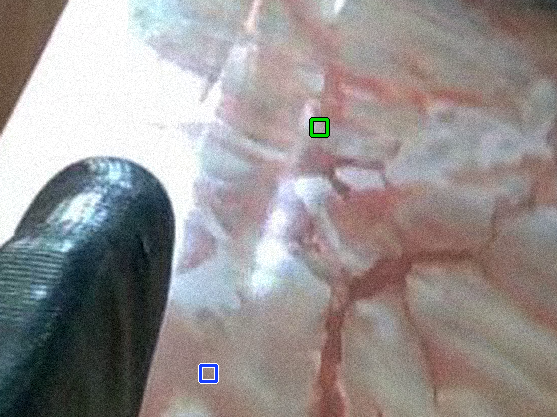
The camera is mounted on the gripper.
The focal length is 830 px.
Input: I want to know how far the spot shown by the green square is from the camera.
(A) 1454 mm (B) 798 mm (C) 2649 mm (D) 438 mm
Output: D
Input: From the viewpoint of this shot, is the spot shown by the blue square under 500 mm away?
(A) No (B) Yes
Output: B
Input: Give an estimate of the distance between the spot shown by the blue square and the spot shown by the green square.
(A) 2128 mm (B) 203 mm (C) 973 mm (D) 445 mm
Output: B
